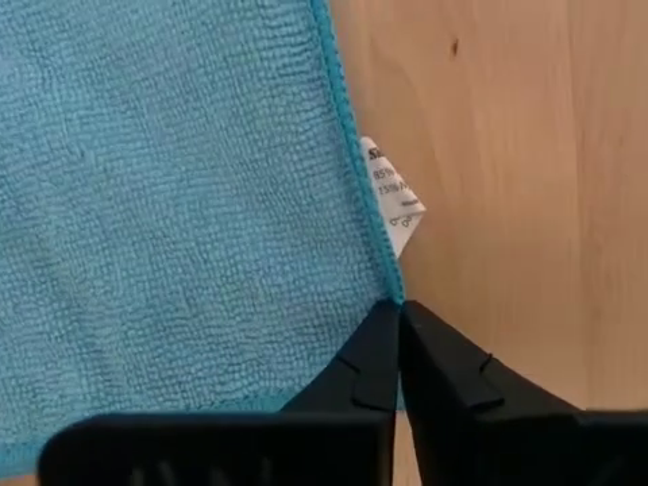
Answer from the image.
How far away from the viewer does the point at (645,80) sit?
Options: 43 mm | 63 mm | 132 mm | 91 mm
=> 91 mm
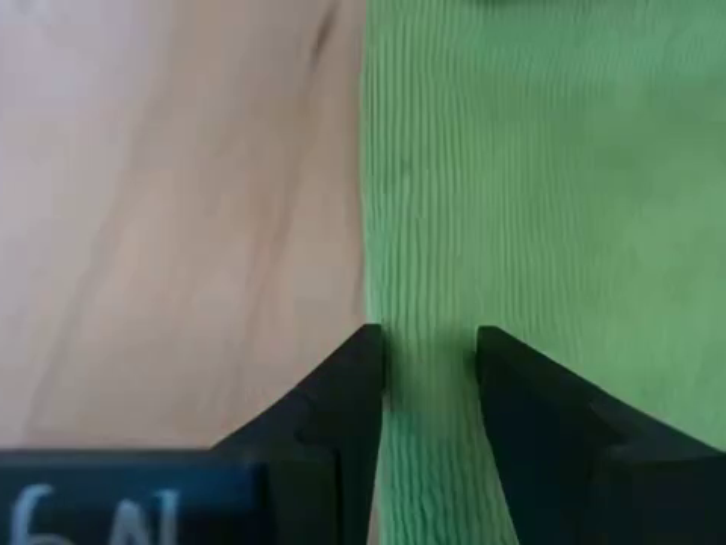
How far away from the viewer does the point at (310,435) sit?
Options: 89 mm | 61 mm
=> 61 mm
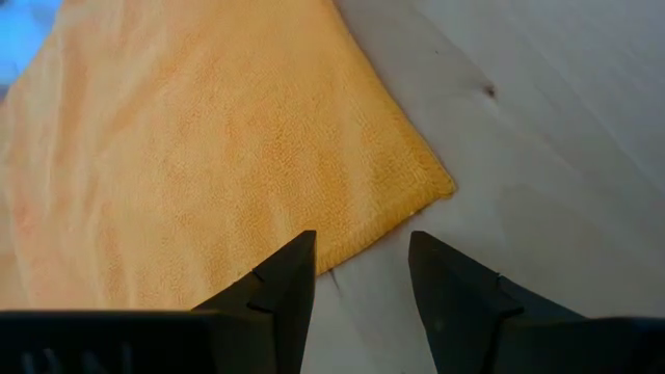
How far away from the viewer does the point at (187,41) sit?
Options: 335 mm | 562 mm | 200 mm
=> 200 mm
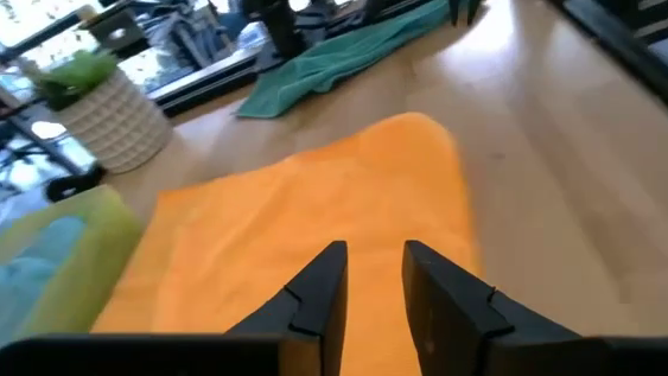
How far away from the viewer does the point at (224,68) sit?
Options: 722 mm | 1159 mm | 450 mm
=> 722 mm
